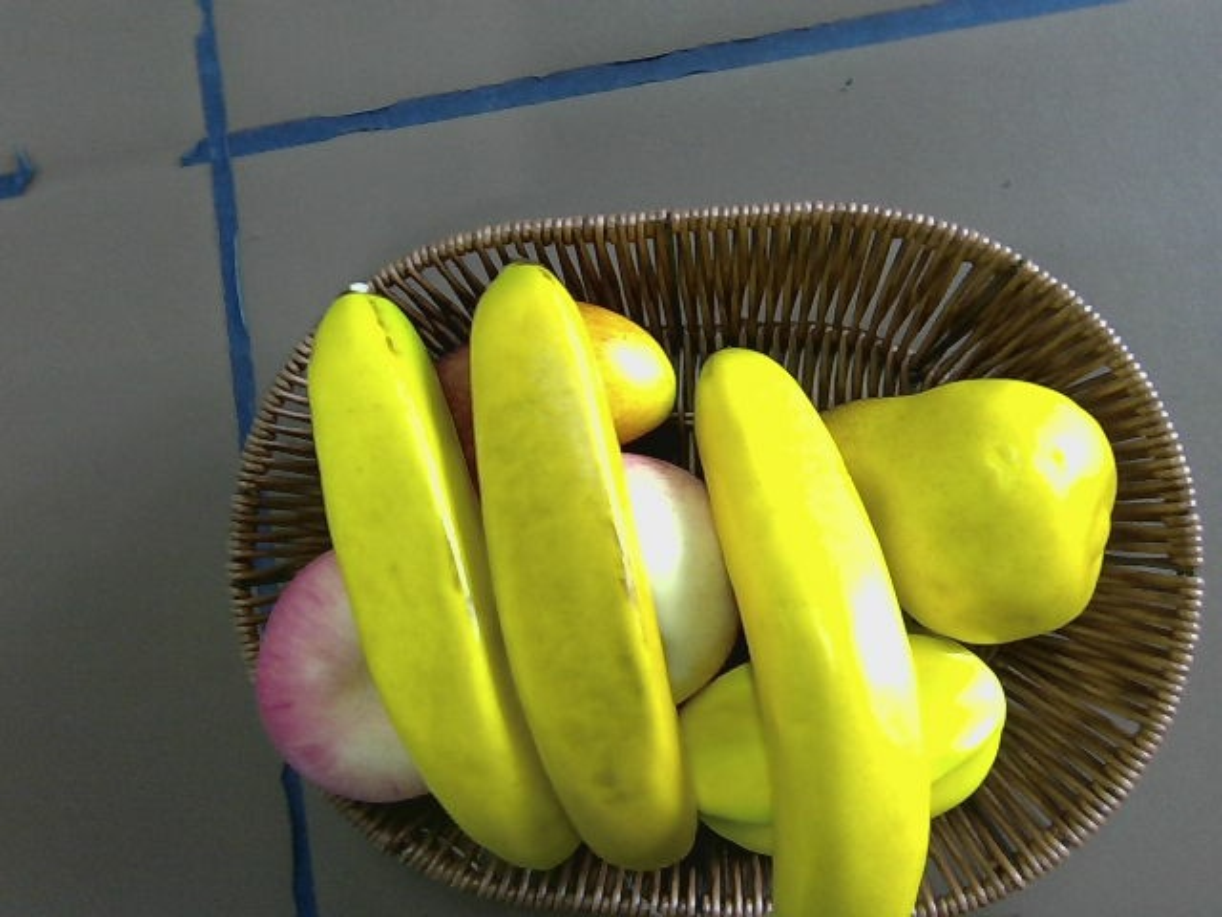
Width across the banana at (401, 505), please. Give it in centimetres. about 3.8 cm
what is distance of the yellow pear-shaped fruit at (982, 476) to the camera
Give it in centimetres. about 23.8 cm
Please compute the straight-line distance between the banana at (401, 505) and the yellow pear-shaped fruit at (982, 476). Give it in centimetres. about 15.6 cm
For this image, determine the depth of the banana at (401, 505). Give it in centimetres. about 23.6 cm
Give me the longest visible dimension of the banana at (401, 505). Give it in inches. about 6.6 in
